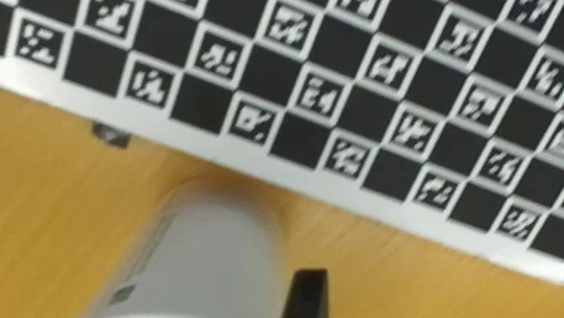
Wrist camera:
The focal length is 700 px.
If I drew a straight line from the point at (328, 138) to the point at (21, 20), how long would it be? [cm] Answer in JSON.
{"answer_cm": 11.6}
The point at (21, 20) or the point at (270, 190): which one is farther away from the camera? Answer in JSON.
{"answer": "point at (270, 190)"}
Of the point at (414, 301) and the point at (255, 3), which lies nearer to the camera? Answer in JSON.
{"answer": "point at (255, 3)"}
